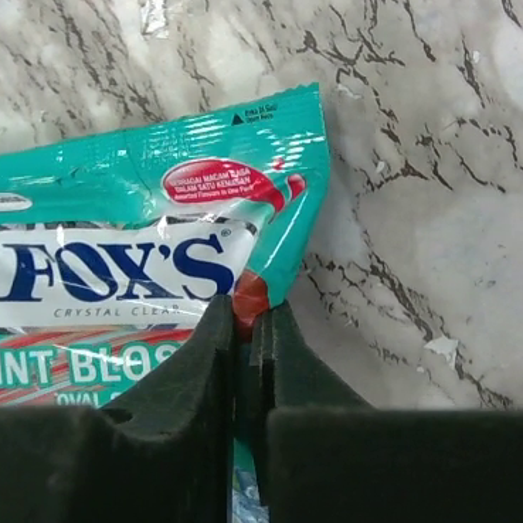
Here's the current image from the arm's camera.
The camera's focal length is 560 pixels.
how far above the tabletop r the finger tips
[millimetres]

The tips are 20 mm up.

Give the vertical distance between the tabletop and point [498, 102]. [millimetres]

Its height is 0 mm.

